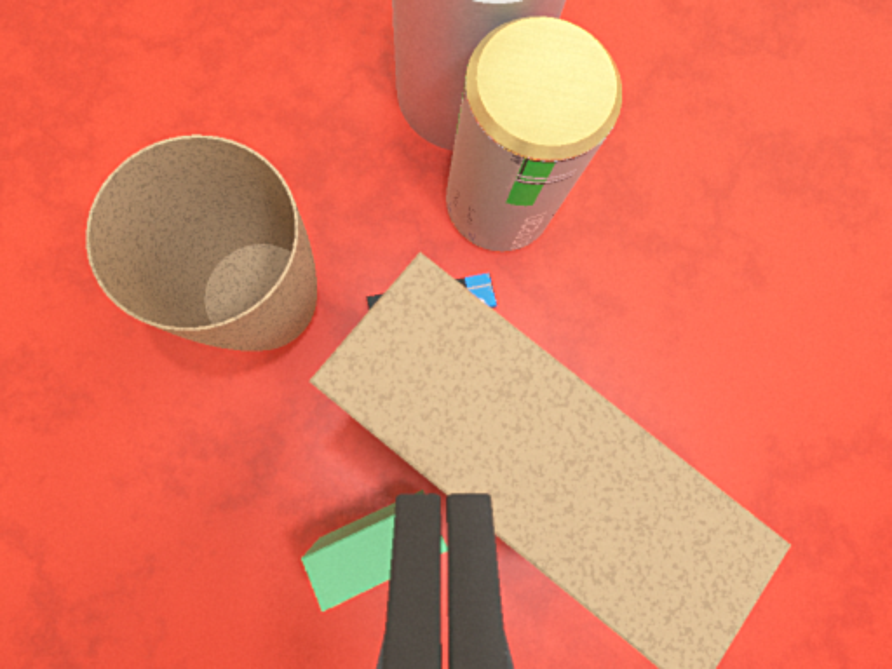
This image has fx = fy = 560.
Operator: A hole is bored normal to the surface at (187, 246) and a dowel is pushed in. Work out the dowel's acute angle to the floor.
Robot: ~6 deg.
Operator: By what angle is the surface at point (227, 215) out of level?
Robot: ~84 deg.
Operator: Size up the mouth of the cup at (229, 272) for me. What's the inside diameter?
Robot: ~7.9 cm.
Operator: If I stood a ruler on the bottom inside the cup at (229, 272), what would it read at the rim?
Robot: ~10.3 cm.
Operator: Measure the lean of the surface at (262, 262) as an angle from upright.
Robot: ~90 deg.
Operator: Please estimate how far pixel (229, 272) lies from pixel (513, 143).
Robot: ~18.5 cm.
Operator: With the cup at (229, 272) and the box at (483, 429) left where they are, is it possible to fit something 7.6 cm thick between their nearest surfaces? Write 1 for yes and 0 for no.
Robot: 0
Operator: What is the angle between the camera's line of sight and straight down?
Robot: ~11 deg.
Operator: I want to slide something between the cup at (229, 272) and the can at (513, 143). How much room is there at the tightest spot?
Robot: ~8.0 cm.
